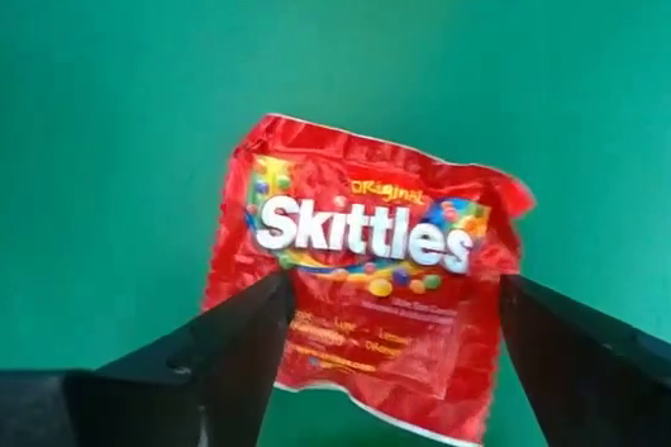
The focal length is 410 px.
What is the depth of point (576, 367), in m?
0.073
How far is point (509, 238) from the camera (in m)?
0.108
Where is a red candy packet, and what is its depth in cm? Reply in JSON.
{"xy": [351, 210], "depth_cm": 10.6}
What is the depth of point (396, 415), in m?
0.109
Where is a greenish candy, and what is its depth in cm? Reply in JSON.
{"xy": [432, 280], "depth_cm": 10.6}
